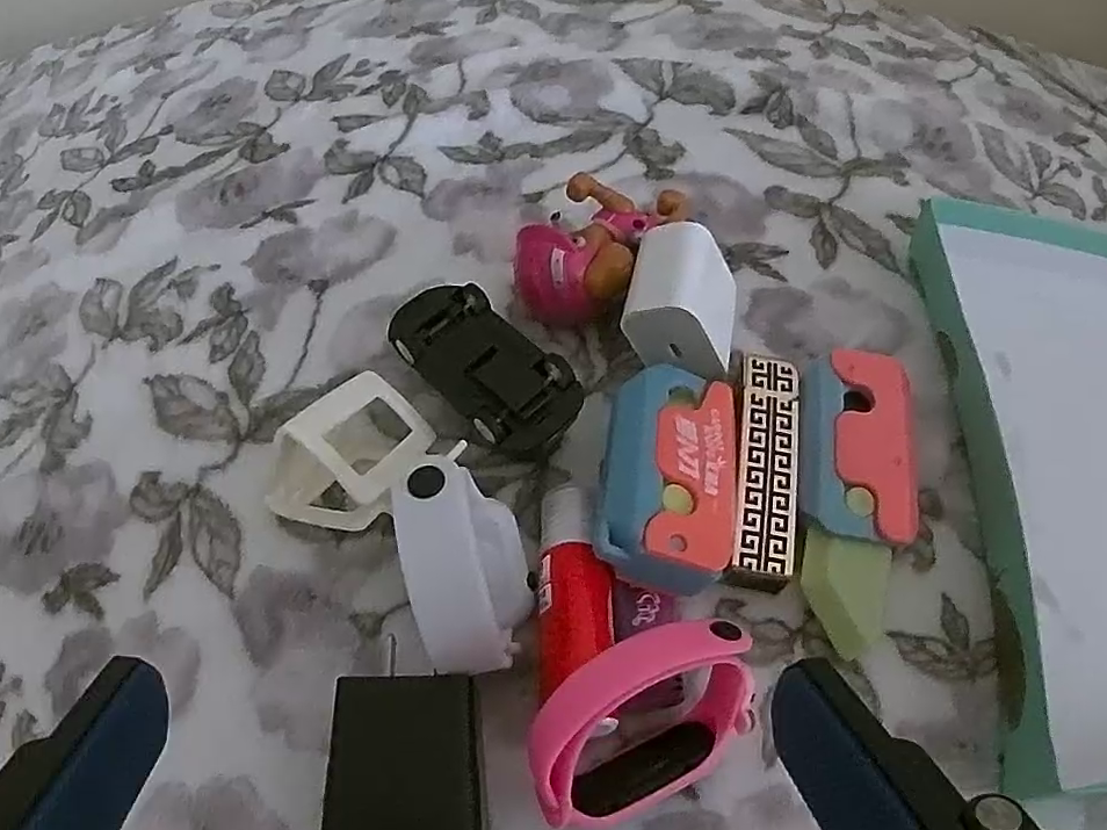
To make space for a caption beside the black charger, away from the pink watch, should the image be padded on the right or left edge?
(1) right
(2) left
2
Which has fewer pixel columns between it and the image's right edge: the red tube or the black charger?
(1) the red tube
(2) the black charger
1
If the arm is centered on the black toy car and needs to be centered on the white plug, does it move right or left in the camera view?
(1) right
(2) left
1
